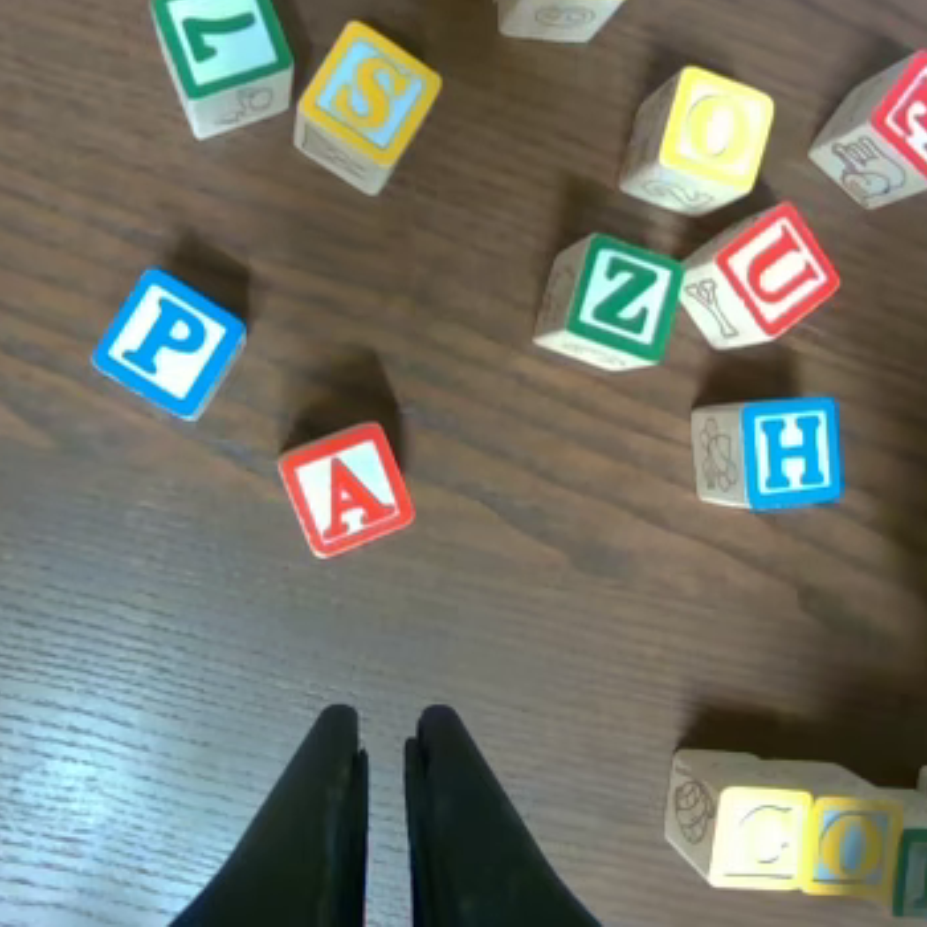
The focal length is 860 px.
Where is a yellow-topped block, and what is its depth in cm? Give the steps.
Position in the image: (369, 96)
Endpoints: (328, 165), (401, 48)
Span in the image = sqrt((401 - 328)**2 + (165 - 48)**2) = 138 px
Physical span ~ 3.7 cm
Distance from the camera = focal length * physical span / span in the image = 860 * 3.7 / 138 = 23.1 cm
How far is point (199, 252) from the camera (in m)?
0.255
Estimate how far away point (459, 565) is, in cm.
26.8
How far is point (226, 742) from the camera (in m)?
0.259
